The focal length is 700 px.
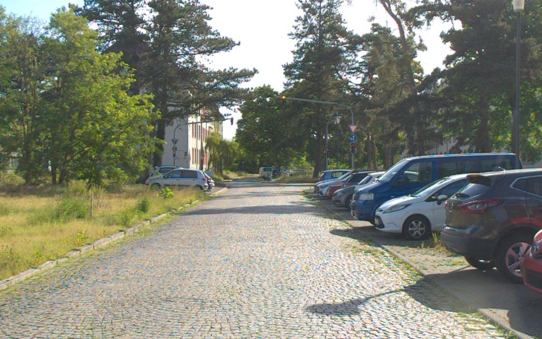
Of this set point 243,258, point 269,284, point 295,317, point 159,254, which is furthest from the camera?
point 159,254

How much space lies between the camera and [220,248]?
13.5m

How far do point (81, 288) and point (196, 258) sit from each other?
316 cm

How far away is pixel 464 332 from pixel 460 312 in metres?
1.18

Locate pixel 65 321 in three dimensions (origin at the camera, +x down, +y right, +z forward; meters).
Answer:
(1.49, -2.13, 7.24)

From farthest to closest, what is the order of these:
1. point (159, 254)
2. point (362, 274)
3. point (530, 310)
point (159, 254)
point (362, 274)
point (530, 310)

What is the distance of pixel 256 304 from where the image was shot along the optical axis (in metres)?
7.98

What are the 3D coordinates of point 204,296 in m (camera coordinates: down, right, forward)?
(1.44, -0.79, 8.33)

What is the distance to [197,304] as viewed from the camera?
26.0ft

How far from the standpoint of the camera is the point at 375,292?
8899 millimetres

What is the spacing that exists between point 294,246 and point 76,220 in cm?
646

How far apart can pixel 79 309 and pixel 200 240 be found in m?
7.54

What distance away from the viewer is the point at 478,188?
10.2 meters

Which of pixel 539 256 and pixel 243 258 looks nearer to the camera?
pixel 539 256

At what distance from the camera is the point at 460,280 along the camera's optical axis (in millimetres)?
10054

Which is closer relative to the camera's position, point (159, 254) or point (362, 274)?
point (362, 274)

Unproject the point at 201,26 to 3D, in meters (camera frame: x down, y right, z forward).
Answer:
(-12.00, -6.14, 61.66)

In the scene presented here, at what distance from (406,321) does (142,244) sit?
880 centimetres

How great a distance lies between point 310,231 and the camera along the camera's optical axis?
58.6ft

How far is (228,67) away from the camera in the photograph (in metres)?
64.1

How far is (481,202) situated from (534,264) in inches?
78.9

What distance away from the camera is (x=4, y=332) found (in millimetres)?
6785

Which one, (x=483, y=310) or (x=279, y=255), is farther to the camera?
(x=279, y=255)
